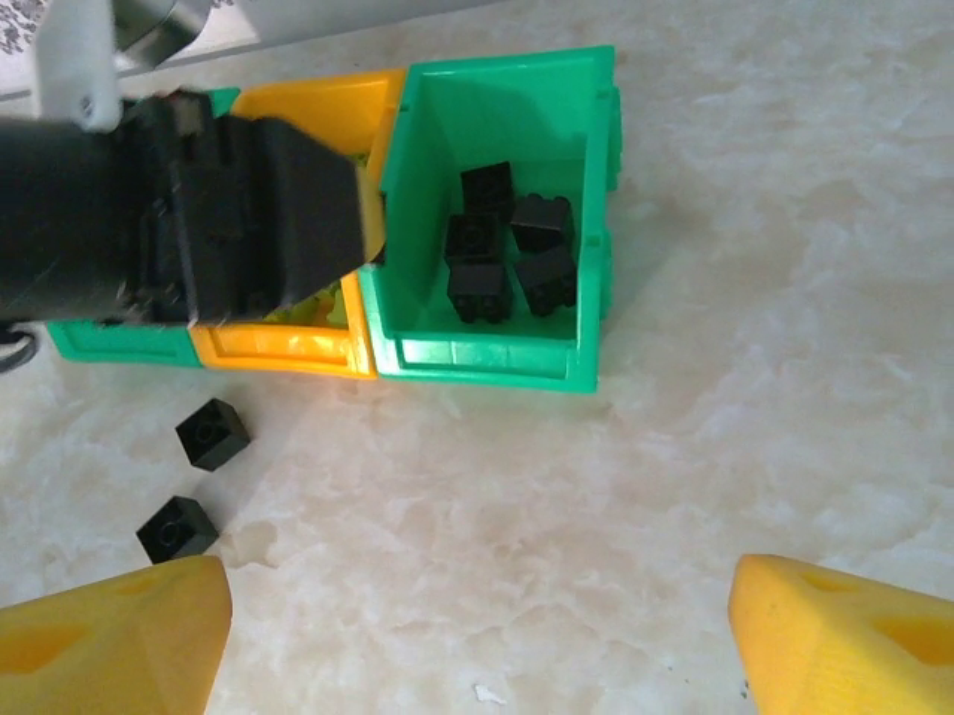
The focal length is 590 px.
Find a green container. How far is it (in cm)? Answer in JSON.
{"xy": [541, 112], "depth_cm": 35.1}
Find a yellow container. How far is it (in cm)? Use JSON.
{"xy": [349, 110], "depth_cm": 37.3}
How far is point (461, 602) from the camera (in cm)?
30.1
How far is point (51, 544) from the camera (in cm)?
38.1
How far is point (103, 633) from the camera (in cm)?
6.6
